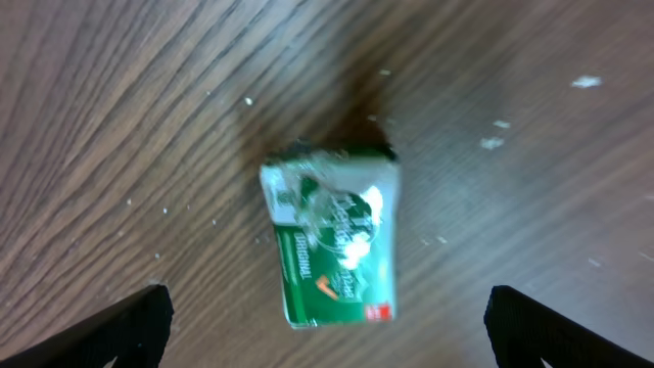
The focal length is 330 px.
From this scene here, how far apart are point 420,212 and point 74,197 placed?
7.00 inches

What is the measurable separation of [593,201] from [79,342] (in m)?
0.202

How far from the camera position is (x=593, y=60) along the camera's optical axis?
132 mm

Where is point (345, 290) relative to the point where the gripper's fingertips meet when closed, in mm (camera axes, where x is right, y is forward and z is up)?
(10, 56, -14)

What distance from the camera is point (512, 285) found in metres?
0.182

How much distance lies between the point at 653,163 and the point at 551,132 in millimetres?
50

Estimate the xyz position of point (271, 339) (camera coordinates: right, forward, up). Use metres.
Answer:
(-0.033, 0.209, -0.100)

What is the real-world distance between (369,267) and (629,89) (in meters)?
0.131

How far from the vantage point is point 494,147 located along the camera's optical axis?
0.149 m

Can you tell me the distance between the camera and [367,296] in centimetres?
15.2

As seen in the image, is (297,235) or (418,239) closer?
(297,235)

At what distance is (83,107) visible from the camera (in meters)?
0.150

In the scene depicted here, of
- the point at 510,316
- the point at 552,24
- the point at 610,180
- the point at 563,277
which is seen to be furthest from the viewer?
the point at 563,277

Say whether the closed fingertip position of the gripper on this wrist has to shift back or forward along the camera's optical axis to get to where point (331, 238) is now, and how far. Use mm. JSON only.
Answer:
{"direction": "forward", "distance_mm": 45}

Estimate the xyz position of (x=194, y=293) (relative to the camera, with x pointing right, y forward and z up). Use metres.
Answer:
(-0.077, 0.196, -0.066)

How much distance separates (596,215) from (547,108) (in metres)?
0.064

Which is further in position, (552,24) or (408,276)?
(408,276)

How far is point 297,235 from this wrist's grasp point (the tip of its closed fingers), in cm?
4.9

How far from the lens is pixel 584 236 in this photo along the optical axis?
0.166 metres

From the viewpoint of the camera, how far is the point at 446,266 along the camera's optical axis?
0.585 ft

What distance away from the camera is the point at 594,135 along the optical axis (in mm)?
144

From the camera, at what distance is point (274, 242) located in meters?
0.177

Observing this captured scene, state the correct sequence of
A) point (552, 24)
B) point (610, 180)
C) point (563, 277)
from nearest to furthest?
point (552, 24)
point (610, 180)
point (563, 277)

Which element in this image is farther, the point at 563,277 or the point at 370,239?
the point at 563,277

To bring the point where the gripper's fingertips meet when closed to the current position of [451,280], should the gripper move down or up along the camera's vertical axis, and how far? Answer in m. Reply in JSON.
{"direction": "down", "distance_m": 0.019}

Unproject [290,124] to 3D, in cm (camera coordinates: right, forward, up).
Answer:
(-1.5, 14.9, 2.6)
